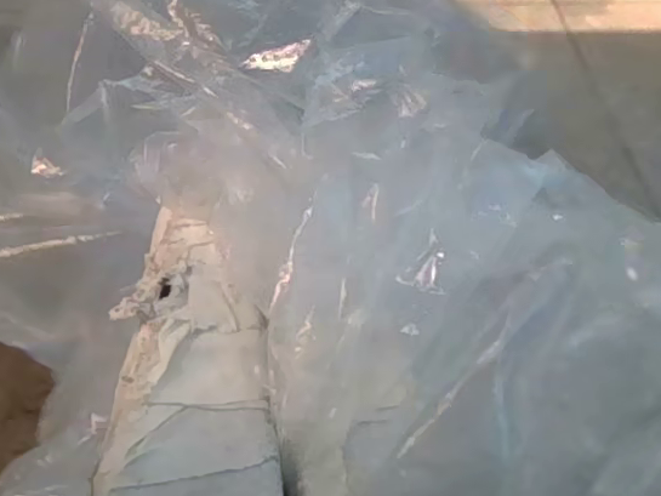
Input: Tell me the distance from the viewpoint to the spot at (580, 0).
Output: 55 inches
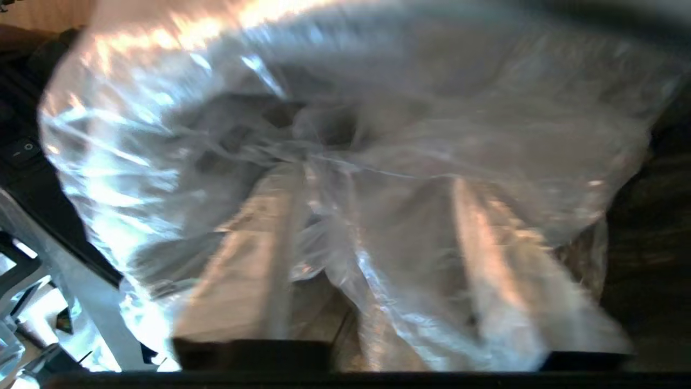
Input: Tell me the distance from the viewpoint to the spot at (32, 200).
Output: 12 inches
